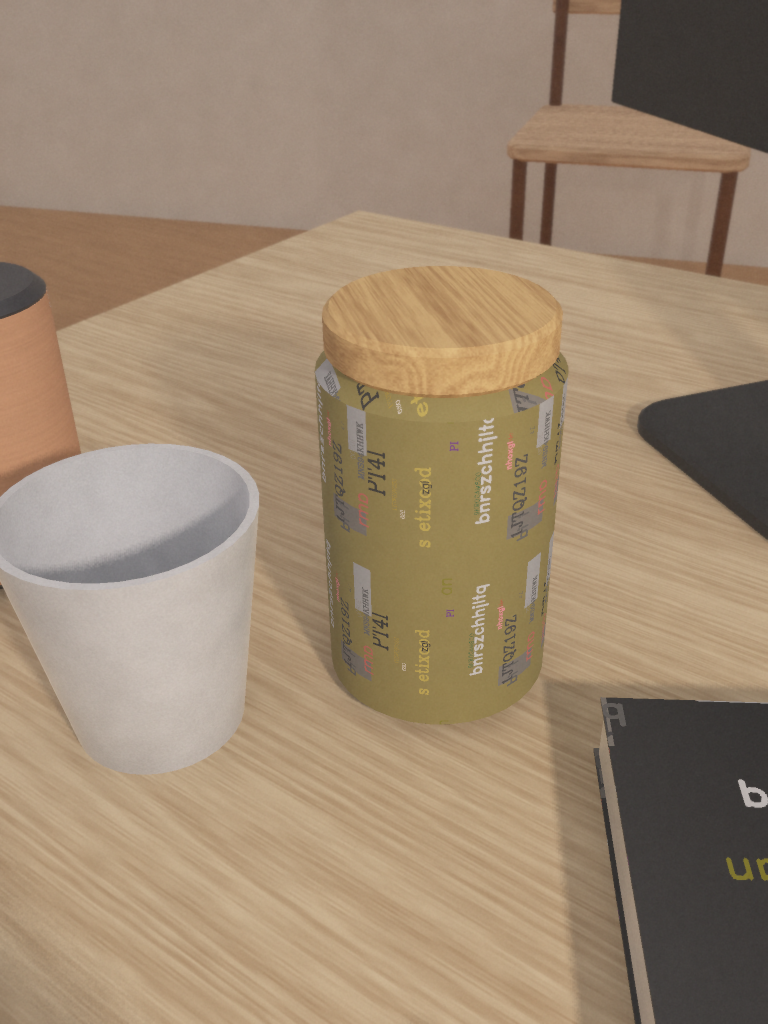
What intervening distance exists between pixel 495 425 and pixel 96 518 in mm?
149

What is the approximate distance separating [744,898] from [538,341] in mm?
158

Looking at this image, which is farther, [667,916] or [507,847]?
[507,847]

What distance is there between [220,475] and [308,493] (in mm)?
146

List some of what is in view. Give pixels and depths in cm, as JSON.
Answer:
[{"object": "cup", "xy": [149, 635], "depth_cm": 28.7}]

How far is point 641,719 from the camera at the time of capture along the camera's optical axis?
313 mm

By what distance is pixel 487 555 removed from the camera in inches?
11.93

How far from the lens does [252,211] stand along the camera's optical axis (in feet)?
9.81

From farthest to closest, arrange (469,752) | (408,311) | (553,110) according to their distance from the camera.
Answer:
(553,110) → (469,752) → (408,311)

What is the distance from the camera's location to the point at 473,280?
31.5 cm

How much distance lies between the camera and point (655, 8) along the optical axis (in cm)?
56.4

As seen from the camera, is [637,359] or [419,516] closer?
[419,516]

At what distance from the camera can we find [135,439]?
1.733ft

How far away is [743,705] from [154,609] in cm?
18.7

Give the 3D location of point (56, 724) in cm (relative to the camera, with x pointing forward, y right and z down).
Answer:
(35.0, -11.6, 7.5)

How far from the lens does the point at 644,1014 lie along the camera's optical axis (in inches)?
9.86

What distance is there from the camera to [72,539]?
341mm

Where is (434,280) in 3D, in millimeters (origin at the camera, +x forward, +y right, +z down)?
(315, 16, -74)
